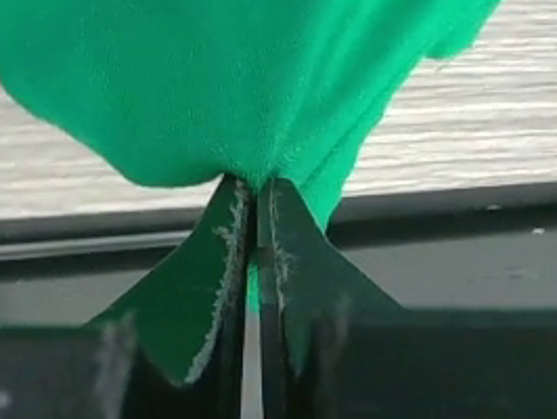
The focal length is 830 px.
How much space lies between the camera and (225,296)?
94 millimetres

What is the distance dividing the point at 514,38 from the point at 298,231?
0.578 ft

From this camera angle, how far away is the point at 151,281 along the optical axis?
9.9 cm

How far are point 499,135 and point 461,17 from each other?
0.174ft

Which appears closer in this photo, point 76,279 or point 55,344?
point 55,344

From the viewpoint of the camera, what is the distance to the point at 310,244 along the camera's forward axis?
0.113m

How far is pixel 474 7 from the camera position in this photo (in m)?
0.243

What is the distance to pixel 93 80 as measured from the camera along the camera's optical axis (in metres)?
0.209

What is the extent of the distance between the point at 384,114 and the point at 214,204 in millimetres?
142

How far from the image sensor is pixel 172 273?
10.2 centimetres

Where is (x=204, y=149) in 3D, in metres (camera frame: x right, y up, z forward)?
(-0.019, 0.016, 0.212)

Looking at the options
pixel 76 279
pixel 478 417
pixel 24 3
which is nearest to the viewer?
pixel 478 417

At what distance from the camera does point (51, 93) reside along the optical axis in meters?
0.209

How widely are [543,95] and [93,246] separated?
0.158m

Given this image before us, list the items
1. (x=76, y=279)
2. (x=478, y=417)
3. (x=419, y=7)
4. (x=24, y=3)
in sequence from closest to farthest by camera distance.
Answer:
1. (x=478, y=417)
2. (x=24, y=3)
3. (x=419, y=7)
4. (x=76, y=279)

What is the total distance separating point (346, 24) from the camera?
0.716 feet

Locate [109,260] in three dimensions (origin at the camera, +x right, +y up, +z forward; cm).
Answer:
(-5.3, -1.6, 26.2)

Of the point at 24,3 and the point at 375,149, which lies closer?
the point at 24,3

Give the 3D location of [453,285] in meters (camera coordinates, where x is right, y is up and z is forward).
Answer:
(0.063, -0.027, 0.303)

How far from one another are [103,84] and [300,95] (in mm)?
52

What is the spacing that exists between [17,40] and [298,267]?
13.3 centimetres

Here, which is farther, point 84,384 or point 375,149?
point 375,149

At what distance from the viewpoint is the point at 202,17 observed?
208 mm
